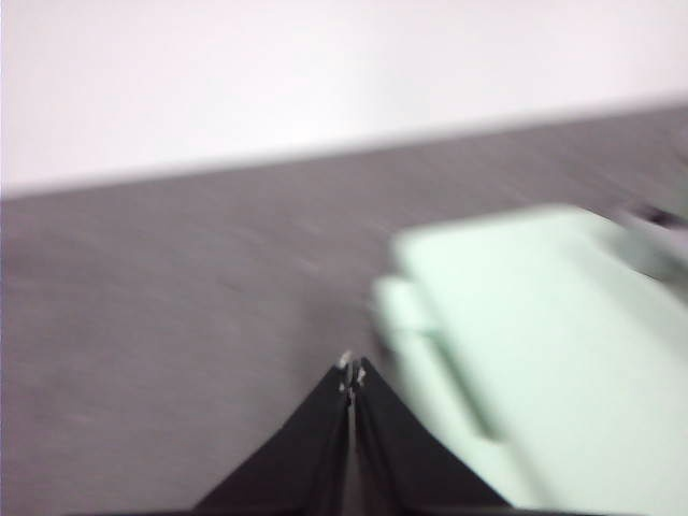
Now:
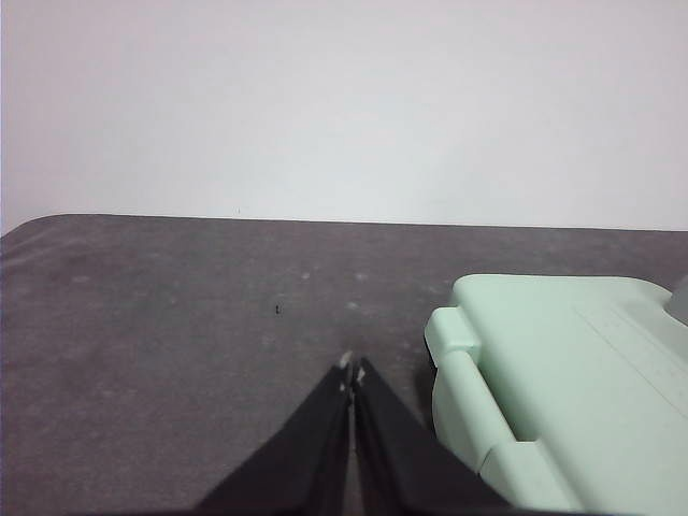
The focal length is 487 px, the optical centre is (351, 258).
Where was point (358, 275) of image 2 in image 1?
[307, 226]
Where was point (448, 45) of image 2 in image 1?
out of view
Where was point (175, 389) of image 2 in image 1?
[140, 396]
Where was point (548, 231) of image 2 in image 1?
[494, 138]
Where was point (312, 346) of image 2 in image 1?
[271, 320]
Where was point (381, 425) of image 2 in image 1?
on the gripper
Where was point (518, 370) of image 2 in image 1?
[469, 350]
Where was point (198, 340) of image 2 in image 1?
[153, 334]
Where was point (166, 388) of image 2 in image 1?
[130, 397]
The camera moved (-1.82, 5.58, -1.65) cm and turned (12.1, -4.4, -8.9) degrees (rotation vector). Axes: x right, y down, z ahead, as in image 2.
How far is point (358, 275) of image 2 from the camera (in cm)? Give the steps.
In image 1: (307, 226)
Lens distortion: small
Without the rotation = (307, 226) rotated by (-12.1, 4.4, 8.9) degrees = (342, 325)
Disparity in y = 325 - 275 = 50 px
Pixels from centre = 325 - 258 = 67 px
Depth = (focal length * move down - pixels from centre * move ahead) / disparity = (487 * 5.58 - 67 * (-1.65)) / 50 = (2717.46 - (-110.55)) / 50 = 2828.01 / 50 = 56.6 cm
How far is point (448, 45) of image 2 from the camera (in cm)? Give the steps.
In image 1: out of view, so can't triangulate
Estimated depth: about 65.3 cm
